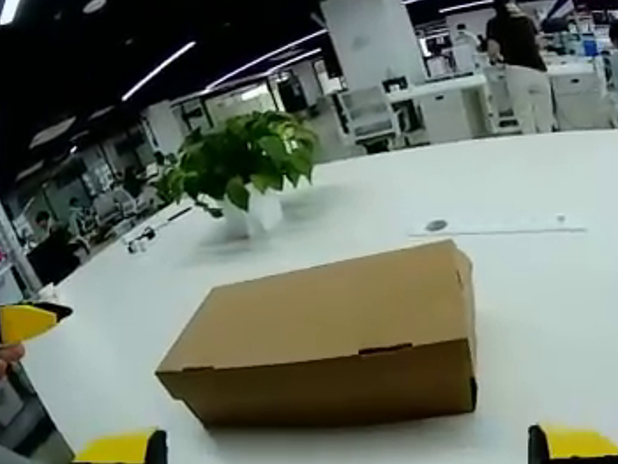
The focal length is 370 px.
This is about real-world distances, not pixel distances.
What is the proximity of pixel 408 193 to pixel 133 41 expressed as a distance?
4.937m

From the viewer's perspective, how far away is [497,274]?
1.395ft

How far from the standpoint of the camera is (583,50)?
11.607ft

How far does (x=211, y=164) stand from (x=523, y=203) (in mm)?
624

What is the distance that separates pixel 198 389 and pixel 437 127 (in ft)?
10.473

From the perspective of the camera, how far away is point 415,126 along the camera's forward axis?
3474 millimetres

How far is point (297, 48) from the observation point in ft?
18.802

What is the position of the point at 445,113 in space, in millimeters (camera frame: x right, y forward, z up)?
(1153, 2958, 1049)

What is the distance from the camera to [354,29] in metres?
5.101

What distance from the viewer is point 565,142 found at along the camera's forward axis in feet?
2.525

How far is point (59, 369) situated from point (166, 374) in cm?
54.4

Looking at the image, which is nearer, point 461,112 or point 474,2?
point 461,112

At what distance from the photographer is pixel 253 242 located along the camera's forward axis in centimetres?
86.9

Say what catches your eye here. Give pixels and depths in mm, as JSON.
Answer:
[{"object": "plant", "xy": [244, 168], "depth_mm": 801}]

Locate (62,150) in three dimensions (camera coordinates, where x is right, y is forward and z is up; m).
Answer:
(-4.421, 5.508, 1.552)

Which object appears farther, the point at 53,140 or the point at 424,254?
the point at 53,140

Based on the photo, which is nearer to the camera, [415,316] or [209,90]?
[415,316]

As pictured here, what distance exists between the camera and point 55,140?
5.407 m
